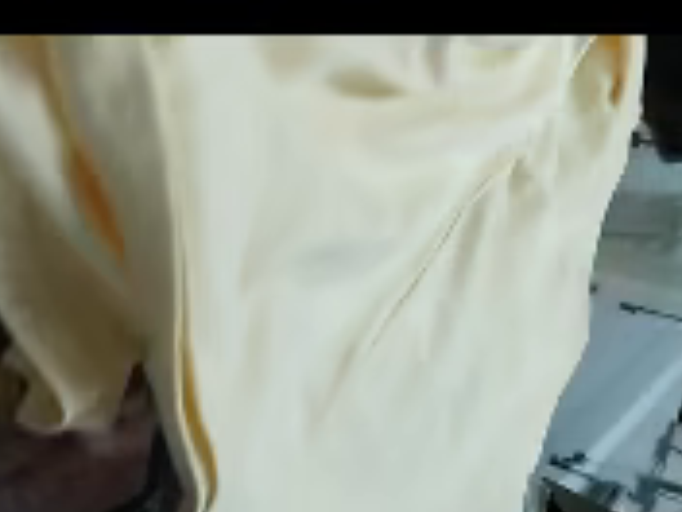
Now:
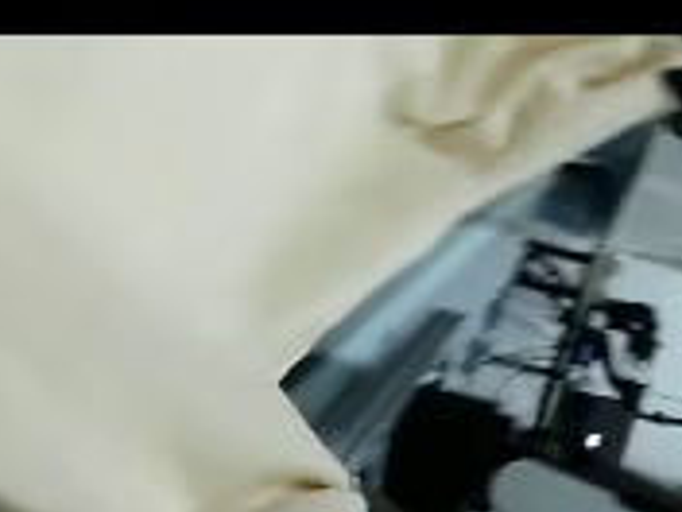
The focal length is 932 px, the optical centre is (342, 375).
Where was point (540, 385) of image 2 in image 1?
out of view
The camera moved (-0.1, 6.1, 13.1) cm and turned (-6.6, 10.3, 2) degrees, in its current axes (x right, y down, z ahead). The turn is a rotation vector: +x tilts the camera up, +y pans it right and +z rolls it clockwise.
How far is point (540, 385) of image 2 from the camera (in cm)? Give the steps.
In image 1: out of view, so can't triangulate
Depth by eye ≈ 295.3 cm
